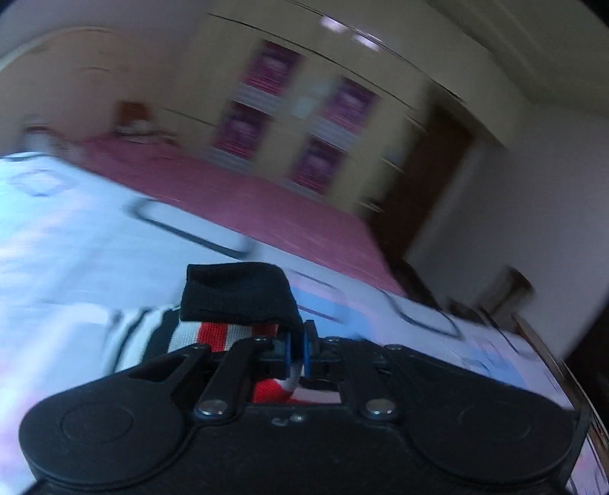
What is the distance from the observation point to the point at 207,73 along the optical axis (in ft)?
6.32

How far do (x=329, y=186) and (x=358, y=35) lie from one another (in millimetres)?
1455

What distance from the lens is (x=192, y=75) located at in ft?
6.26

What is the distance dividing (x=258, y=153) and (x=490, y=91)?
2.52 m

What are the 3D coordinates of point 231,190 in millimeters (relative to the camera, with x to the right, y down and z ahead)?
(-366, -371, 1510)

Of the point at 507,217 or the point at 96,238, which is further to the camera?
the point at 507,217

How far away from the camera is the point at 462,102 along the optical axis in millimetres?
2150

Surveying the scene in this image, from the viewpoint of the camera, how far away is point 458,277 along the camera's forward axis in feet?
8.87

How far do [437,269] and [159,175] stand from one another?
9.845 ft

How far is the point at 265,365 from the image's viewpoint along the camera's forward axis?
9.9 centimetres

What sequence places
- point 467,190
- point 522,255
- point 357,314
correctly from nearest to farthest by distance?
point 357,314 → point 522,255 → point 467,190

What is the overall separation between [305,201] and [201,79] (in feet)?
4.62

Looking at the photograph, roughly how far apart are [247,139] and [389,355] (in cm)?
246.5

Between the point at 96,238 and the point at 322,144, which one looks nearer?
the point at 96,238

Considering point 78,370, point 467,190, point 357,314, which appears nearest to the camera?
point 78,370

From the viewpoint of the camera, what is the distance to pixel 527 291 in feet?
5.90

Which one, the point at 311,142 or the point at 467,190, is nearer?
the point at 311,142

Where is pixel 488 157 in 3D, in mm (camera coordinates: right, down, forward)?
(2305, -1206, 2697)

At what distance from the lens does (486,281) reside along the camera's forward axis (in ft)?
7.62

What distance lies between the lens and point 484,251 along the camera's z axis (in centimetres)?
246.4

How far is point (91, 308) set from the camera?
0.787ft

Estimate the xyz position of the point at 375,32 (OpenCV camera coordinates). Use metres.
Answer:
(0.679, -1.956, 1.821)

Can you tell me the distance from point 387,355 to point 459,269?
3.15 meters
